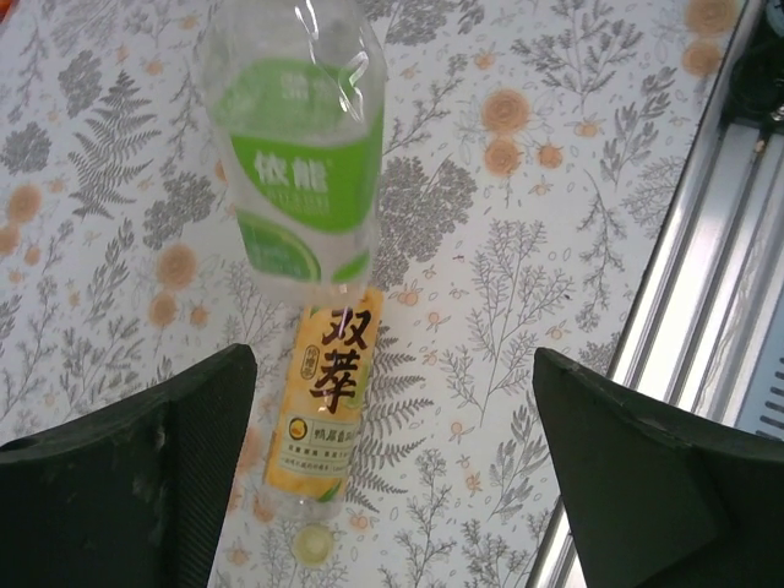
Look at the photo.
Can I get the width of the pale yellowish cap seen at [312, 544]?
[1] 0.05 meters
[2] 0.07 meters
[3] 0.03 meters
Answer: [3] 0.03 meters
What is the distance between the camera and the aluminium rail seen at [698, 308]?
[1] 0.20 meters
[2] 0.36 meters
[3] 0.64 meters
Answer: [2] 0.36 meters
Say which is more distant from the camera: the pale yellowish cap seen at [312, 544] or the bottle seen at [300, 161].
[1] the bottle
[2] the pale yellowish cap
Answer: [2] the pale yellowish cap
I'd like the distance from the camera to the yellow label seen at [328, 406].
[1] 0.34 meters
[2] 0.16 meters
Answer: [1] 0.34 meters
